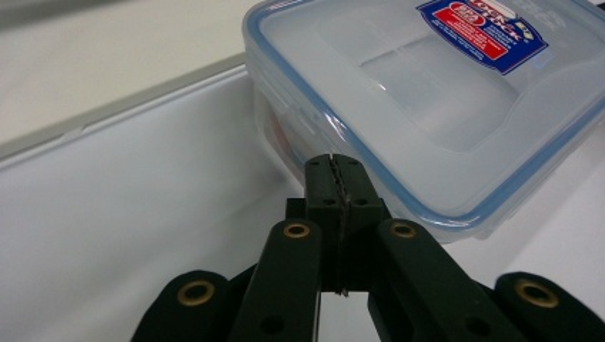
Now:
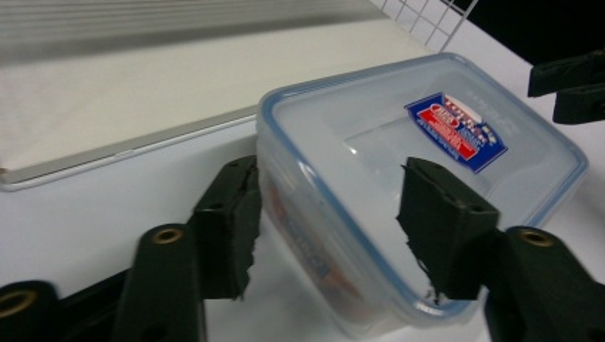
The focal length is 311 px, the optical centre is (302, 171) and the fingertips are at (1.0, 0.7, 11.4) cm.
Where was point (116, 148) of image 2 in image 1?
[63, 128]
